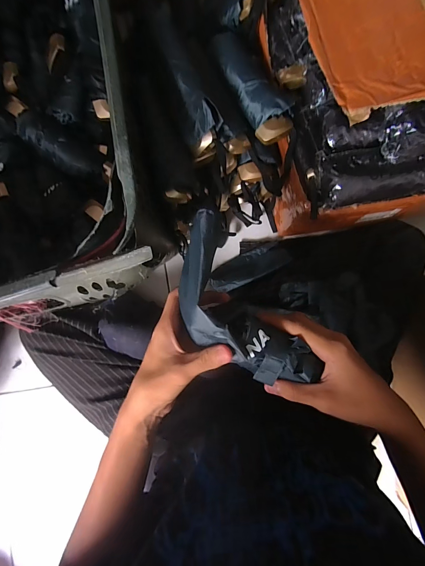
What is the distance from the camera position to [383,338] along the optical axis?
17.93 inches

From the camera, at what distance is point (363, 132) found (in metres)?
0.41

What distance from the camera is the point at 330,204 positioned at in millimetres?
410

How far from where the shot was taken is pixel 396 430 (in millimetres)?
271

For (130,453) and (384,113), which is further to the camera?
(384,113)

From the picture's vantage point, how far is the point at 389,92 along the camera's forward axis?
0.27 metres

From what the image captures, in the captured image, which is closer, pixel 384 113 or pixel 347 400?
pixel 347 400

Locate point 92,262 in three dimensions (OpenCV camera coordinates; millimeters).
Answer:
(-118, -21, 290)

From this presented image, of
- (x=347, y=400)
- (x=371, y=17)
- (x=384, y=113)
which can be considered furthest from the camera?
(x=384, y=113)

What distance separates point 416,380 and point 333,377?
0.34 meters

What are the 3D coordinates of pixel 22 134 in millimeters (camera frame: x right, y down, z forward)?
(-288, -224, 441)

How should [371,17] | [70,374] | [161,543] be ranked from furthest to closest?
[70,374]
[371,17]
[161,543]

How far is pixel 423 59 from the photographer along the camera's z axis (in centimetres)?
28.5

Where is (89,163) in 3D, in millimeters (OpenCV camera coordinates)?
(-190, -184, 450)

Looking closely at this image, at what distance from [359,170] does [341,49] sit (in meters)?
0.15

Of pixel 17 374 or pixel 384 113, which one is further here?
pixel 17 374

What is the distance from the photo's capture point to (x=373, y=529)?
9.11 inches

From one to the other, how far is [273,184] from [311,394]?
313 mm

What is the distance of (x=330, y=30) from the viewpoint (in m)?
0.31

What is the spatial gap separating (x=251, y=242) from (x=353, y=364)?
37.3 cm

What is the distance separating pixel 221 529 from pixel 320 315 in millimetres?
292

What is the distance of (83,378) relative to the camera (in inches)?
19.59

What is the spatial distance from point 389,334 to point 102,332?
1.517 ft
